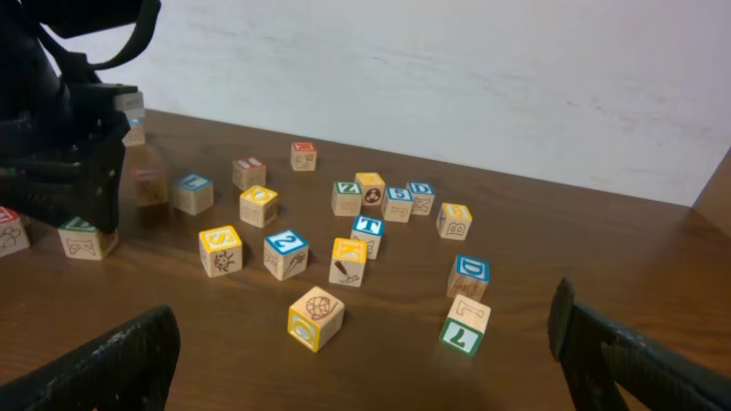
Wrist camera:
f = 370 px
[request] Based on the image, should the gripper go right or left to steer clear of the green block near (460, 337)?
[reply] left
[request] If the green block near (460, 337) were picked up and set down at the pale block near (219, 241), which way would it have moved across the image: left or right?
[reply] left
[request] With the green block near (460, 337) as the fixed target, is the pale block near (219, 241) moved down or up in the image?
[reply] down
